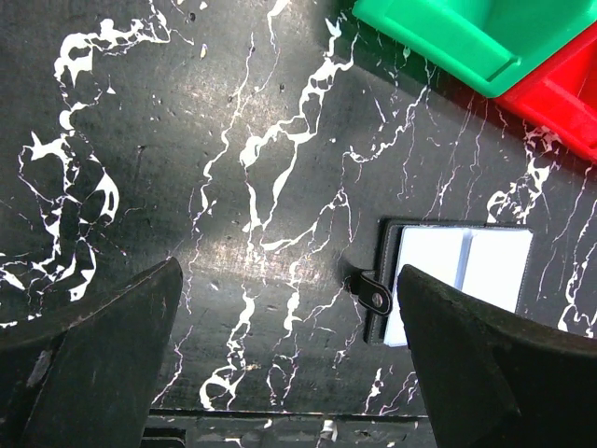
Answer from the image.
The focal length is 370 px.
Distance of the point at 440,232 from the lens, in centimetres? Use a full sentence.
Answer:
From the viewpoint of this photo, the point at 440,232 is 28 centimetres away.
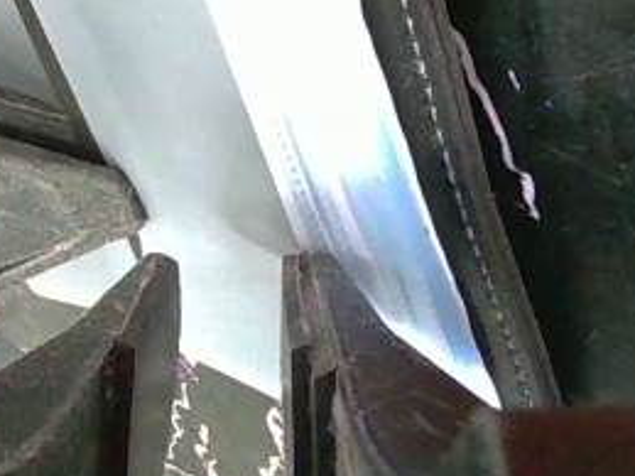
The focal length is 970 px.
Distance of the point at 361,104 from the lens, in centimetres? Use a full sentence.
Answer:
From the viewpoint of this photo, the point at 361,104 is 12 centimetres away.
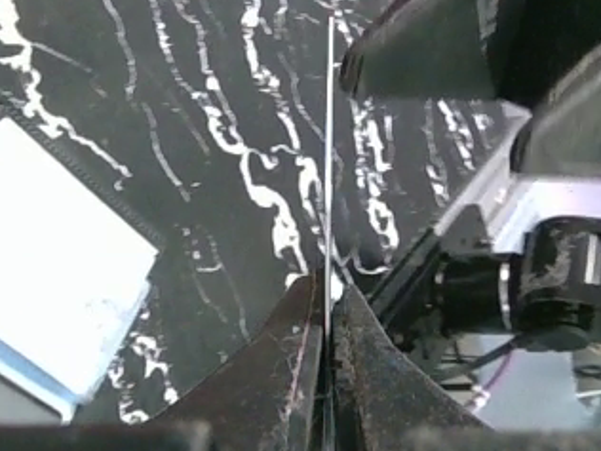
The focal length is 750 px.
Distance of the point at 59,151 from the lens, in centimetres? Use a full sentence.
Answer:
From the viewpoint of this photo, the point at 59,151 is 32 centimetres away.
